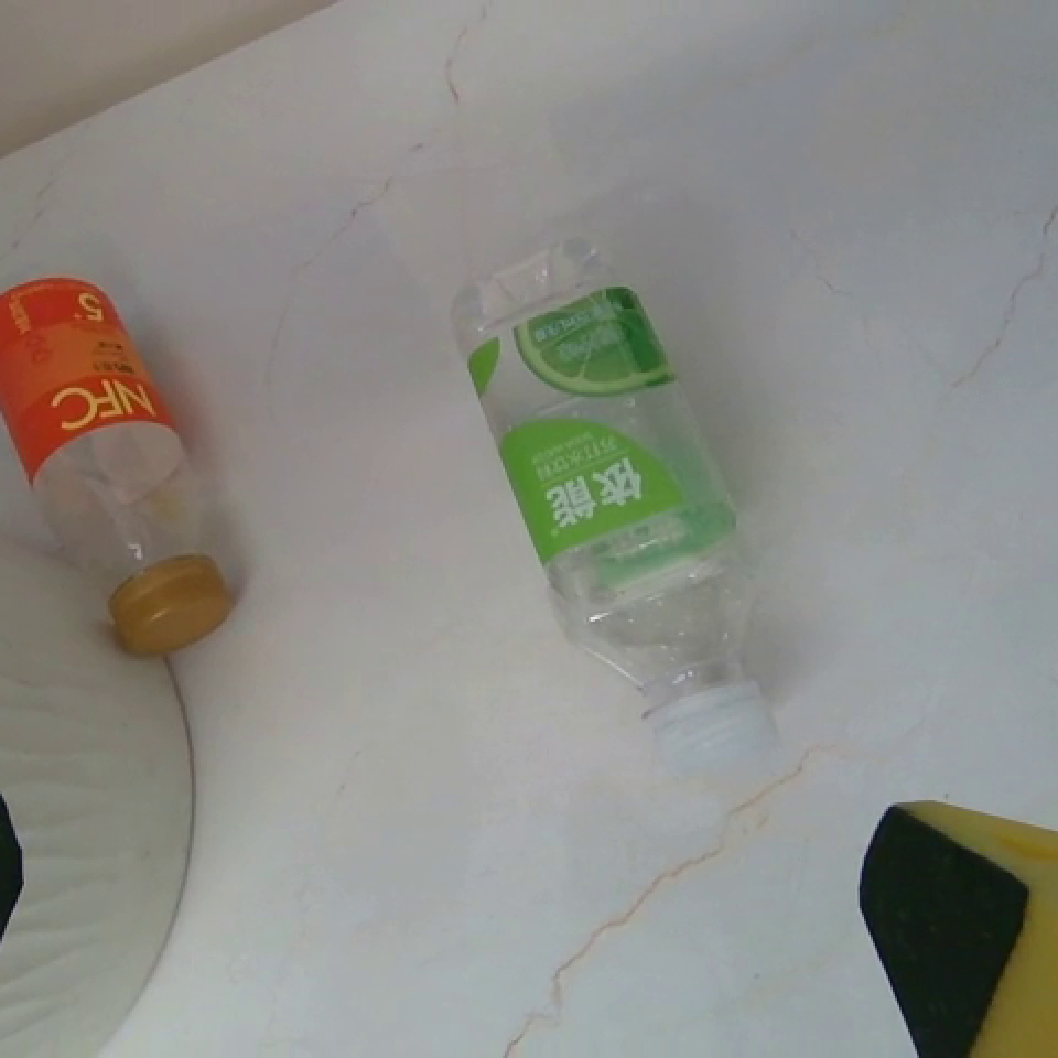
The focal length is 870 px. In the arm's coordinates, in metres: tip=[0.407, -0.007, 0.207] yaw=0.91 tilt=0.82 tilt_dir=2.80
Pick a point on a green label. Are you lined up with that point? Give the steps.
Green label: at (587, 479)
Where the gripper would land, going straight down: (633, 812)
Gap right in the image ≈ -0.002 m
Gap up in the image ≈ 0.090 m
Image right, in the arm's axes = (cos(yaw), sin(yaw)) = (cos(0.91), sin(0.91)) = (0.614, 0.790)
Image up, in the arm's axes = (-sin(yaw), cos(yaw)) = (-0.790, 0.614)
Move = gap right * image right + gap up * image up = -0.002 * (0.614, 0.790) + 0.090 * (-0.790, 0.614) = (-0.072, 0.054) m
New position = tip + move = (0.407, -0.007) + (-0.072, 0.054) = (0.335, 0.047) m
Distance to move = sqrt((-0.072)^2 + 0.054^2) = 0.090 m
Lined up (within 0.02 m)? 0.090 >= 0.02, so no
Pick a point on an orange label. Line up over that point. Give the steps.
Orange label: at (58, 353)
Where the gripper would land, going straight down: (633, 812)
Gap right in the image ≈ -0.196 m
Gap up in the image ≈ 0.162 m
Image right, in the arm's axes = (cos(yaw), sin(yaw)) = (cos(0.91), sin(0.91)) = (0.614, 0.790)
Image up, in the arm's axes = (-sin(yaw), cos(yaw)) = (-0.790, 0.614)
Move = gap right * image right + gap up * image up = -0.196 * (0.614, 0.790) + 0.162 * (-0.790, 0.614) = (-0.248, -0.055) m
New position = tip + move = (0.407, -0.007) + (-0.248, -0.055) = (0.159, -0.062) m
Distance to move = sqrt((-0.248)^2 + (-0.055)^2) = 0.254 m
Lined up to begin with (within 0.02 m)? 0.254 >= 0.02, so no
